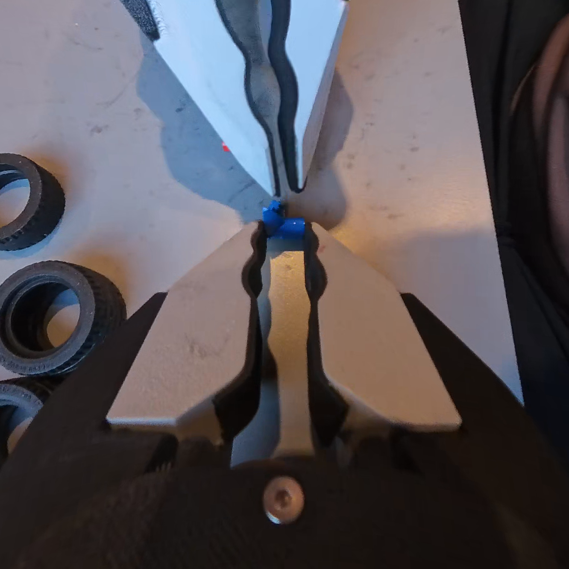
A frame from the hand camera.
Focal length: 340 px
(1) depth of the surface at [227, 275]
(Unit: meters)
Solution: From where the picture was taken, the surface at [227, 275] is about 0.102 m away.
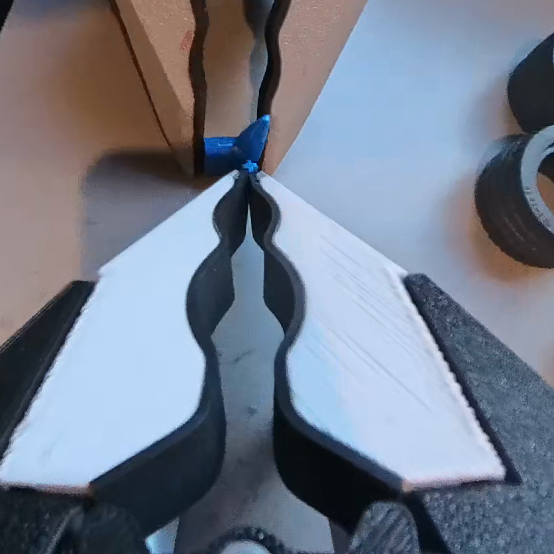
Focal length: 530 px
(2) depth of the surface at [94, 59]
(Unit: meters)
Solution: From where the picture was taken, the surface at [94, 59] is about 0.160 m away.
